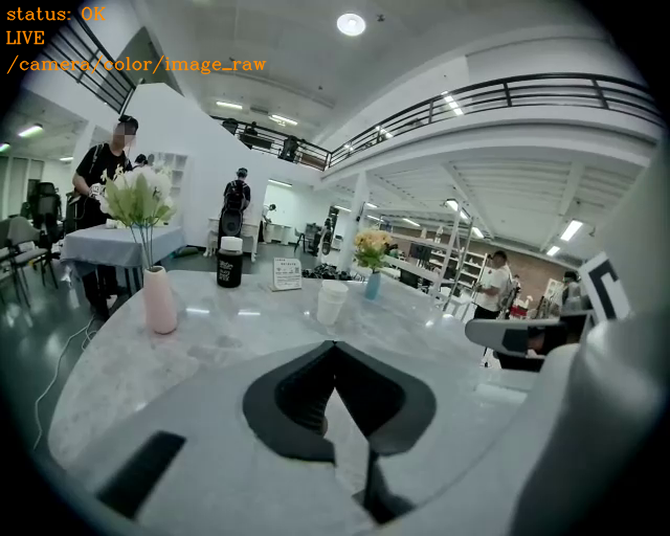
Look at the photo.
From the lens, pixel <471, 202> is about 2.9 m away.
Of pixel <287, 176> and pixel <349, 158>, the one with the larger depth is pixel <287, 176>.
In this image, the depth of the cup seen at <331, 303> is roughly 0.4 m.
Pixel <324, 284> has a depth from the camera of 0.4 m.
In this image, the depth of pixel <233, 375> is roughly 0.2 m.
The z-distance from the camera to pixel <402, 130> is 2.6 m.
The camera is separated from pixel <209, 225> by 2.5 m.
